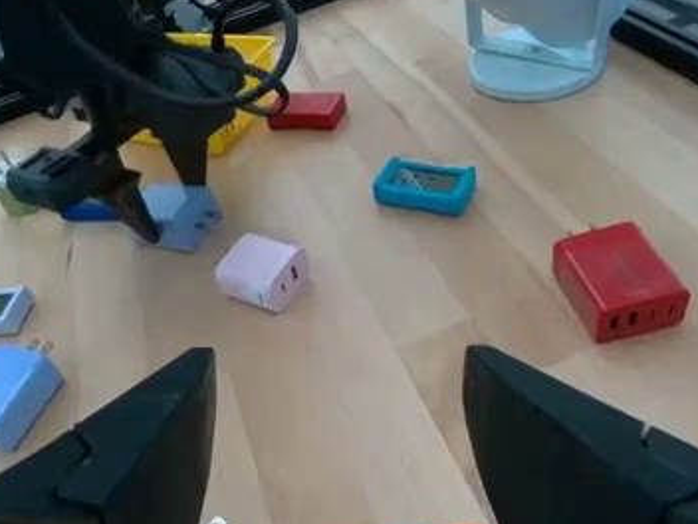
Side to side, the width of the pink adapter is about 53 mm.
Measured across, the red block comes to 50 mm.
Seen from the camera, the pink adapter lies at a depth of 397 mm.
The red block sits 329 mm from the camera.
